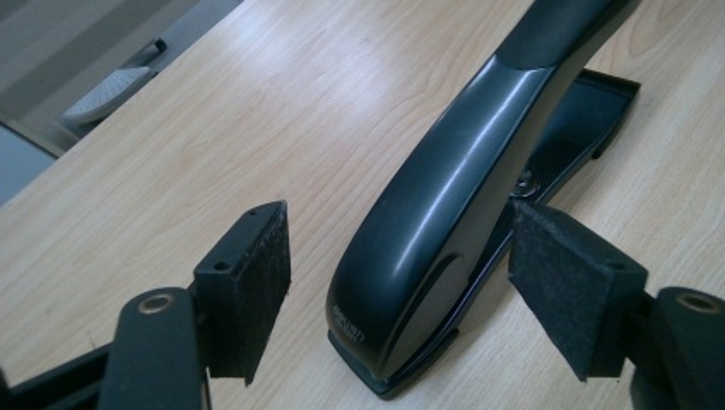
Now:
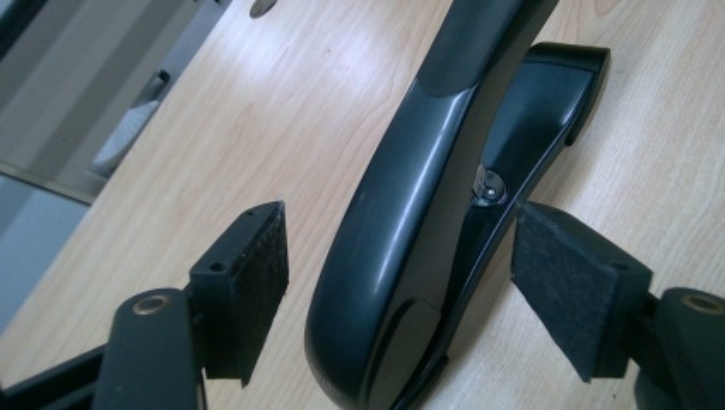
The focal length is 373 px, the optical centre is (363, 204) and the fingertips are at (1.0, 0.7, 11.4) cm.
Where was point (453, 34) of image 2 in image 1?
[539, 18]
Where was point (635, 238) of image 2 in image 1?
[648, 246]
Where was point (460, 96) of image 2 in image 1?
[539, 72]
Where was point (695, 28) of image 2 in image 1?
[715, 80]
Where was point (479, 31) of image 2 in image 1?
[565, 20]
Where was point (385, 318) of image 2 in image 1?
[429, 268]
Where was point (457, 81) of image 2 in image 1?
[539, 58]
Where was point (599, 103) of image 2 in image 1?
[626, 127]
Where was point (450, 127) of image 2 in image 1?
[526, 97]
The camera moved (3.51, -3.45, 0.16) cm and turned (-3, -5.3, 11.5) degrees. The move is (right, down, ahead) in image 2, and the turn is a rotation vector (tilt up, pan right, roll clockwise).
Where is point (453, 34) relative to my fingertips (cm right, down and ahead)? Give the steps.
Match in image 1: (539, 18)
Lens distortion: small
Without the rotation = (539, 18) rotated by (3, 5.3, -11.5) degrees = (543, -54)
Disparity in x = 543 - 453 = 90 px
Pixels from centre = 543 - 363 = 180 px
Depth = (focal length × move right - pixels from centre × move ahead) / disparity = (373 × 3.51 - 180 × 0.16) / 90 = (1309.23 - 28.8) / 90 = 1280.43 / 90 = 14.2 cm
Right of the camera = (x - centre x) × depth / focal length = (453 - 363) × 14.2 / 373 = 3.4 cm
Down from the camera = (y - centre y) × depth / focal length = (34 - 204) × 14.2 / 373 = -6.5 cm
Offset = (right, down, depth) - fingertips = (3.4, -6.5, 14.2) - (1.0, 0.7, 11.4) = (2.4, -7.2, 2.8) cm
Would the fingertips close on that exact spot? no
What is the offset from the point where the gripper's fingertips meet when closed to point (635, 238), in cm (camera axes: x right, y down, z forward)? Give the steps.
Match in image 1: (648, 246)
Lens distortion: small
Without the rotation = (648, 246) rotated by (3, 5.3, -11.5) degrees = (708, 163)
Disparity in y = 163 - 238 = -75 px
Pixels from centre = 163 - 204 = -41 px
Depth = (focal length × move down - pixels from centre × move ahead) / disparity = (373 × (-3.45) - (-41) × 0.16) / (-75) = (-1286.85 - (-6.56)) / (-75) = -1280.29 / (-75) = 17.1 cm
Right of the camera = (x - centre x) × depth / focal length = (635 - 363) × 17.1 / 373 = 12.5 cm
Down from the camera = (y - centre y) × depth / focal length = (238 - 204) × 17.1 / 373 = 1.6 cm
Offset = (right, down, depth) - fingertips = (12.5, 1.6, 17.1) - (1.0, 0.7, 11.4) = (11.5, 0.9, 5.7) cm
Would the fingertips close on that exact spot? no
